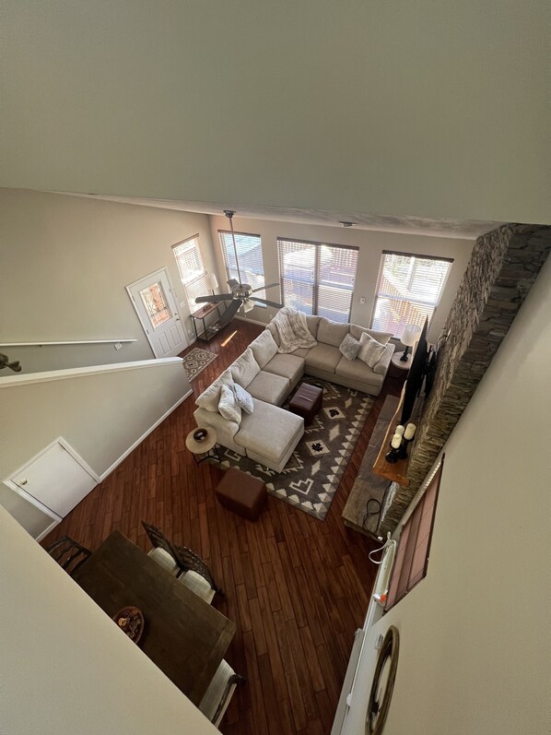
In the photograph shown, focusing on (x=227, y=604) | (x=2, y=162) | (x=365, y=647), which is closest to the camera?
(x=2, y=162)

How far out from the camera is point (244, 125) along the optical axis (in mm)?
796

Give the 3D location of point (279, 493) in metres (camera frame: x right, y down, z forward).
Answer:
(0.05, 1.67, 3.74)

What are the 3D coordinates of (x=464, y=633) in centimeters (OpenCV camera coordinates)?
(56, 79, 84)

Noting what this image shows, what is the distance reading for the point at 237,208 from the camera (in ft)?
6.73

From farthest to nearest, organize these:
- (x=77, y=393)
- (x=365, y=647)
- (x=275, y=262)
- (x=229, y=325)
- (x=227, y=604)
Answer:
1. (x=229, y=325)
2. (x=275, y=262)
3. (x=77, y=393)
4. (x=227, y=604)
5. (x=365, y=647)

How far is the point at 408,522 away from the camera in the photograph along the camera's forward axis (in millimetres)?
2498

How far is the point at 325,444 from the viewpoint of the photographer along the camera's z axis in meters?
4.29

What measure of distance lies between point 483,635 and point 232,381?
12.7ft

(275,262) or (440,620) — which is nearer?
(440,620)

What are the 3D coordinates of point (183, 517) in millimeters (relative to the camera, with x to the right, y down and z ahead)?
(-1160, 1901, 3580)

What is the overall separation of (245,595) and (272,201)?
11.7 ft

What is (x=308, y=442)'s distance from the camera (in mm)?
4336

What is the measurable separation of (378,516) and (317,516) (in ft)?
2.35

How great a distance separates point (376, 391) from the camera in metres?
4.85

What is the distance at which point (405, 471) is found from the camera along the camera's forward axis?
250 cm

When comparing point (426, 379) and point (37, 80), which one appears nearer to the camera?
point (37, 80)

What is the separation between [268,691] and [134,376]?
374cm

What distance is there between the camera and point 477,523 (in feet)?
3.32

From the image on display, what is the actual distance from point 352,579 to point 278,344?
3.72m

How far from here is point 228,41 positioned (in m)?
0.63

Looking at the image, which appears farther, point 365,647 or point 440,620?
point 365,647

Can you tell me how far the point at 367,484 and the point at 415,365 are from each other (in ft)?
6.21
